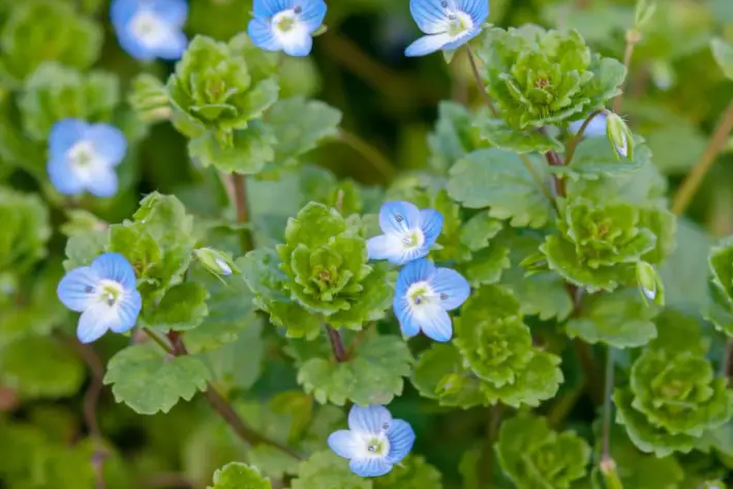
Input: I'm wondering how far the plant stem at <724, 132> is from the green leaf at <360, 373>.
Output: 77mm
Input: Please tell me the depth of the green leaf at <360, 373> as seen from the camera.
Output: 189mm
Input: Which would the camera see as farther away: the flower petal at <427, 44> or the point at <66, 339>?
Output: the point at <66, 339>
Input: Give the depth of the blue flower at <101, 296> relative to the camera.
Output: 182mm
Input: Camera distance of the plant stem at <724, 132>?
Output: 235mm
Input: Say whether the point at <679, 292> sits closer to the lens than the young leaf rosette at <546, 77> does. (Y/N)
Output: N
